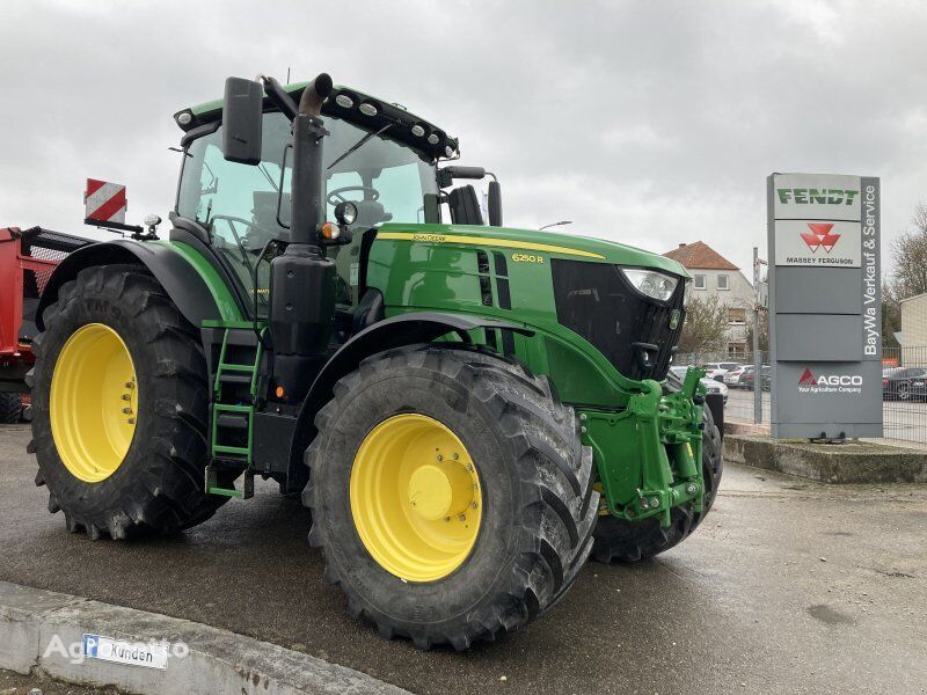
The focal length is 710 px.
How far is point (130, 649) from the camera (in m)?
2.617
